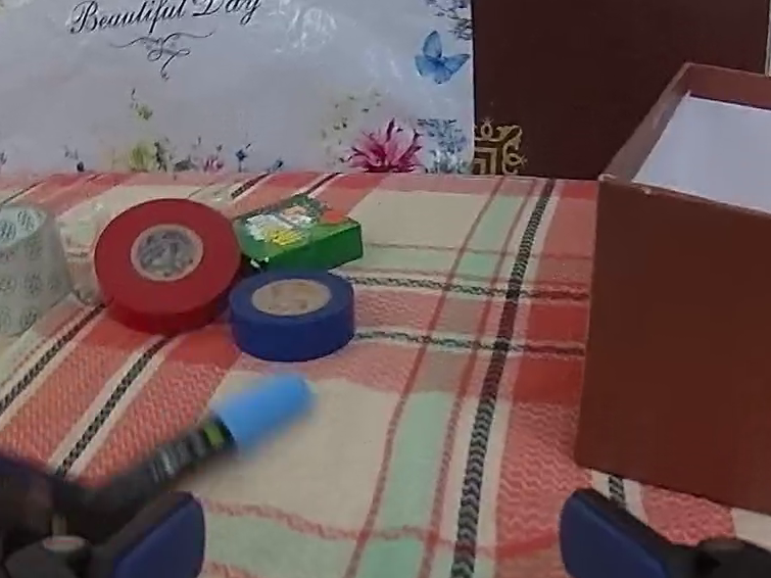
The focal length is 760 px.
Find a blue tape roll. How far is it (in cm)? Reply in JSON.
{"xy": [292, 312], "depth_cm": 31.9}
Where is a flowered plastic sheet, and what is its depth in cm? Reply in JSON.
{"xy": [210, 13], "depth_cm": 51.0}
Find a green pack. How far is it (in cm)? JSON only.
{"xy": [299, 233], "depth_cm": 38.4}
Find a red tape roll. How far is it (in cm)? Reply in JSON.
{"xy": [166, 263], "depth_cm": 34.3}
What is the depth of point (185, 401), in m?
0.29
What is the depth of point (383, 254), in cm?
39.9
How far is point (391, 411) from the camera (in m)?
0.28
